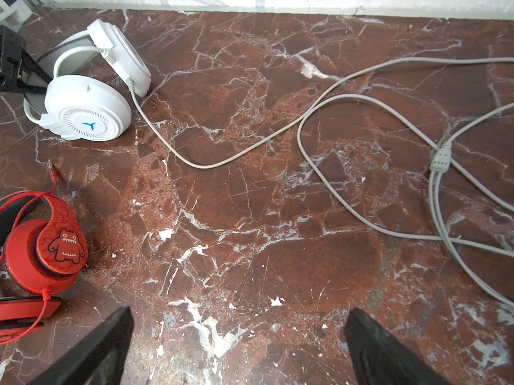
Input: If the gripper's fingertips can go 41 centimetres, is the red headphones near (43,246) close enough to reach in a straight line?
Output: yes
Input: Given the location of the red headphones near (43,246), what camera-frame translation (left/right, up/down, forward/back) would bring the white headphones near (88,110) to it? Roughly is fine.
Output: left 1 centimetre, then down 16 centimetres, then back 5 centimetres
